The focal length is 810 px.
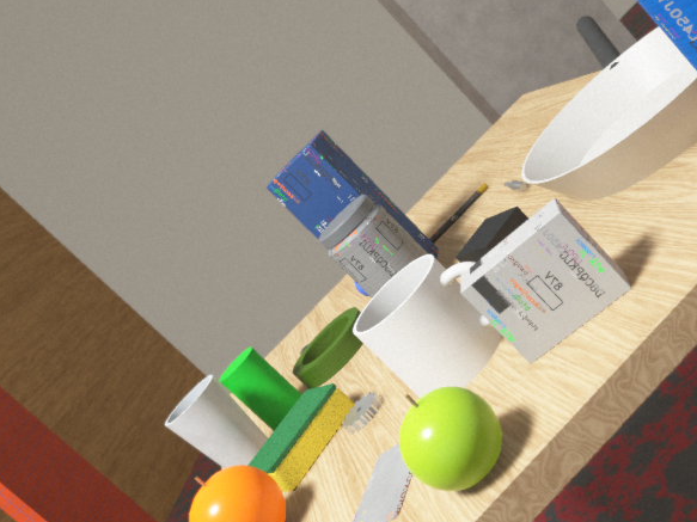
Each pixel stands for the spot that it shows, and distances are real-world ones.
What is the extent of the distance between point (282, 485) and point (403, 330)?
21.6 centimetres

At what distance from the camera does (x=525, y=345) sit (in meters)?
0.548

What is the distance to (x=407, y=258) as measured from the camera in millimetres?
829

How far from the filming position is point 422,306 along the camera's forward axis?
597 mm

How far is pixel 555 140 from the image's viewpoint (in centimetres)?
80.4

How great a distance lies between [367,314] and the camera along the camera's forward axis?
2.192 feet

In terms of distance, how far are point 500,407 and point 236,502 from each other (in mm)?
227

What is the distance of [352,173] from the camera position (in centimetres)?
90.8

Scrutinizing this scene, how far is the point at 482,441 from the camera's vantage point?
466 mm

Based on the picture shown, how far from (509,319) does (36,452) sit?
151.4 centimetres

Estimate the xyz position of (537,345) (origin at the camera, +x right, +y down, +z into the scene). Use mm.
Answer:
(128, 57, 546)

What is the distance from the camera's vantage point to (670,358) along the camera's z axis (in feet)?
1.553

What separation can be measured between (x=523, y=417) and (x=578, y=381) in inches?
1.69

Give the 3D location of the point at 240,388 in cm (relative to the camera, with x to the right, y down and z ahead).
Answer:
(-11.5, 13.7, 88.0)

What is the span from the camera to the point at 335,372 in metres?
0.898

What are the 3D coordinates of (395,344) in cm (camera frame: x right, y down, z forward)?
(3.5, 6.2, 60.6)
